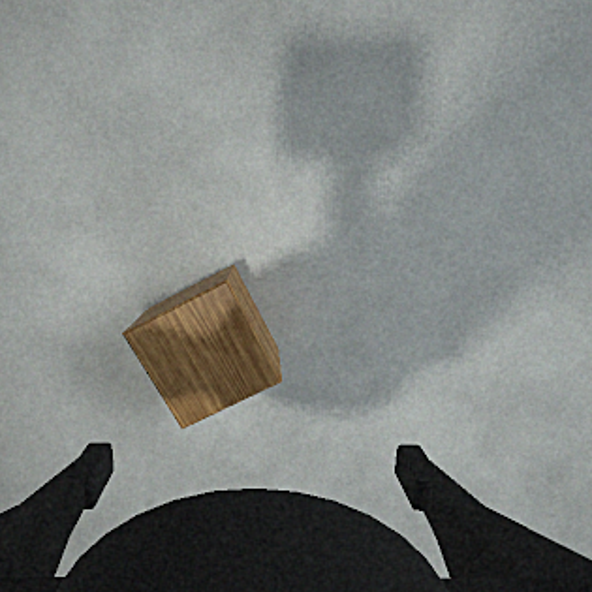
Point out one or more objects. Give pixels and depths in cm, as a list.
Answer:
- cube [205,348]: 18.6 cm

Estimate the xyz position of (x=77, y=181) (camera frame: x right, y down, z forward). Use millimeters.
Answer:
(-103, -53, 216)

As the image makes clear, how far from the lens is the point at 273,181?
0.224m

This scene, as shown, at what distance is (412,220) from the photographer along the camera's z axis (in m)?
0.233

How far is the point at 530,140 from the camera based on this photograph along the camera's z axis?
0.230 metres

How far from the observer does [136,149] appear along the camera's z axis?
0.216 m

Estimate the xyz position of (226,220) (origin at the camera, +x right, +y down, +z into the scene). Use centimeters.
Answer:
(-3.5, -3.5, 22.5)

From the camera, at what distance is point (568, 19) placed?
22.2 centimetres

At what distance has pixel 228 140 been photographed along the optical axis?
8.61 inches

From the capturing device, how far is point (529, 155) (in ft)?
0.759

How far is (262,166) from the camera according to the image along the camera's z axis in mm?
222
